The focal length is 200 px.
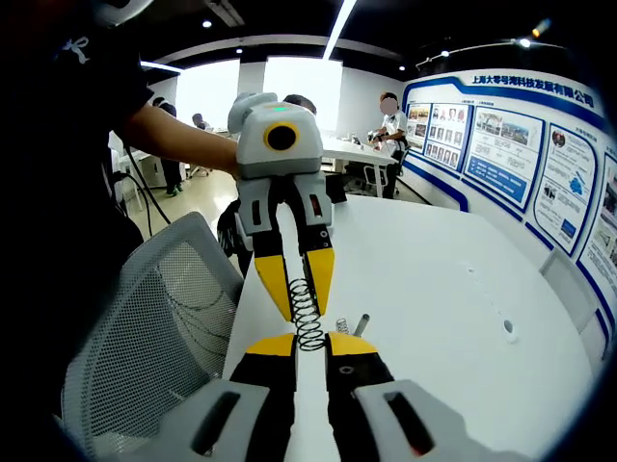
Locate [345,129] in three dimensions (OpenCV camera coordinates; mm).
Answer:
(733, -2385, 3967)

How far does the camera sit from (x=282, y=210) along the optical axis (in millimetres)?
647

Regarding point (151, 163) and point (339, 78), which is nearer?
point (151, 163)

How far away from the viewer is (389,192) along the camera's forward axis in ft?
8.549

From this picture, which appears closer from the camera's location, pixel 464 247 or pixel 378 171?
pixel 464 247

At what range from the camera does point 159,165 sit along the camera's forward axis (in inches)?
102.95

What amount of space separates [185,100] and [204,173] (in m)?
2.154

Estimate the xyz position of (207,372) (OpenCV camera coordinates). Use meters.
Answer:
(-0.157, 0.202, 0.227)

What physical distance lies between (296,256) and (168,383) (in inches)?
14.22

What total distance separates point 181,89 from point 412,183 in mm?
5690

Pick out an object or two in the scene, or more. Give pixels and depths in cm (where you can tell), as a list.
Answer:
- short metal pin [362,325]: 26.3 cm
- grey mesh chair [146,328]

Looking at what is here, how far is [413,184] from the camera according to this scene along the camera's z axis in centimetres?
357.4

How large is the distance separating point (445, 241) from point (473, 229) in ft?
1.008

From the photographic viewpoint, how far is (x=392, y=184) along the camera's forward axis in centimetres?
251.8

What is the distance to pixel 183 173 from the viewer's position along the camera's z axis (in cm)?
303.2

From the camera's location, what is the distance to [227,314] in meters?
0.321

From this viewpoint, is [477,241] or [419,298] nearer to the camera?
[419,298]

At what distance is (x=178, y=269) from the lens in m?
0.254
